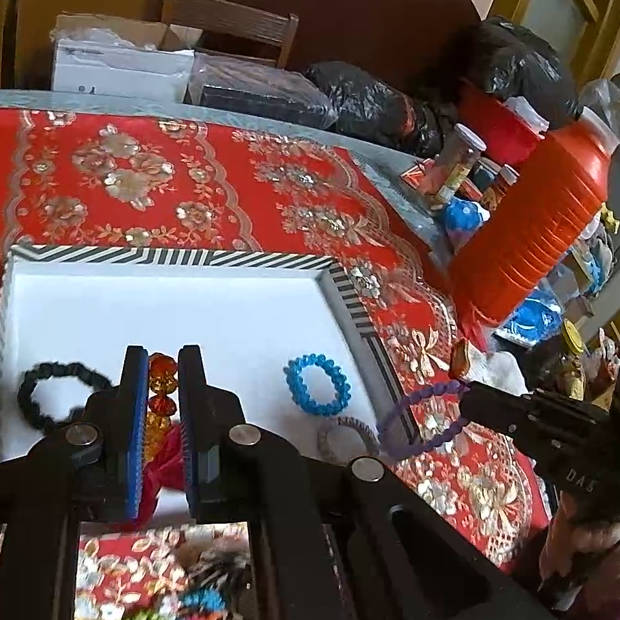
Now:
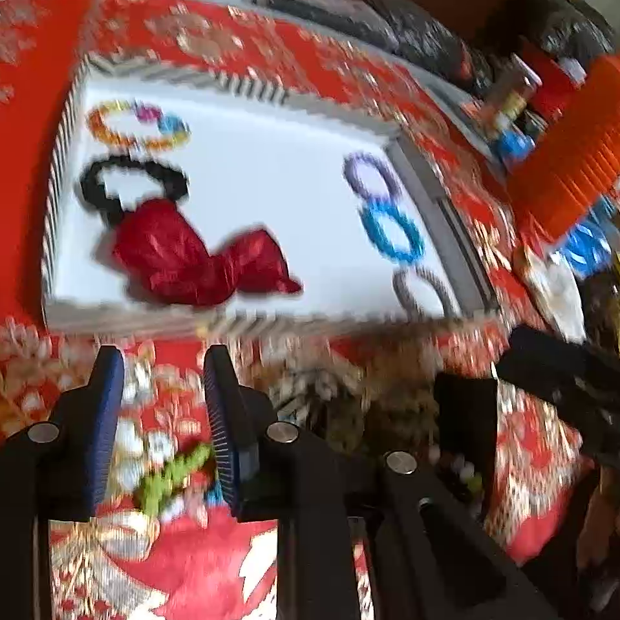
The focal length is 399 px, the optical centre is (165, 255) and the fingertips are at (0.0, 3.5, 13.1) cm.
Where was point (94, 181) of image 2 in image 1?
[27, 397]
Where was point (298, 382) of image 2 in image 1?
[218, 557]
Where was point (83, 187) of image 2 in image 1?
[19, 403]
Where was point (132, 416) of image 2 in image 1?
[87, 593]
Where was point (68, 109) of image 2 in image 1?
[0, 310]
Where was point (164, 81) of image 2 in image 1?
[90, 260]
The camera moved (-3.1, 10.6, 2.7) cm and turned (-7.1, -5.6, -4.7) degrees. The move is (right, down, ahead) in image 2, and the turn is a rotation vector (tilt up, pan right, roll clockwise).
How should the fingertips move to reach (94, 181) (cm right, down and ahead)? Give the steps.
Same point in image 1: (27, 397)
Lens distortion: too large to triangulate
Estimated depth ≈ 24.4 cm
Right of the camera ≈ -4.5 cm
Down from the camera ≈ -4.6 cm
From the fingertips = (right, down, depth) − fingertips = (-4.5, -4.6, 24.4) − (0.0, 3.5, 13.1) = (-4.5, -8.1, 11.3) cm
Between the fingers? no
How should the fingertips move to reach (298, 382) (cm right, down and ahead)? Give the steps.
Same point in image 1: (218, 557)
Lens distortion: too large to triangulate
Estimated depth ≈ 18.5 cm
Right of the camera ≈ 6.7 cm
Down from the camera ≈ 6.4 cm
From the fingertips = (right, down, depth) − fingertips = (6.7, 6.4, 18.5) − (0.0, 3.5, 13.1) = (6.7, 2.9, 5.4) cm
Between the fingers? no
